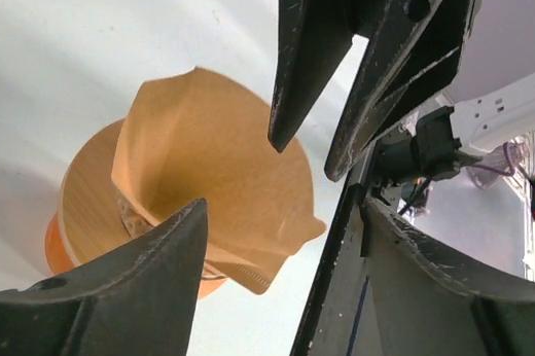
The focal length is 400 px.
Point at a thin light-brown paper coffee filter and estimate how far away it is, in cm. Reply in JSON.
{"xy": [193, 136], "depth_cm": 22.7}
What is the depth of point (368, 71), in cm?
15.6
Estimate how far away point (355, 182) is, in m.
0.589
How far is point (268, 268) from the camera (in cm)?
19.2
